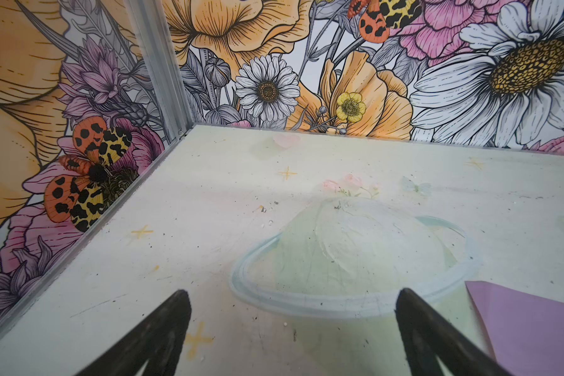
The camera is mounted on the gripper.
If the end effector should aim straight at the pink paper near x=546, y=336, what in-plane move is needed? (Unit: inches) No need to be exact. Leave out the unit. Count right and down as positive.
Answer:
+8, +4
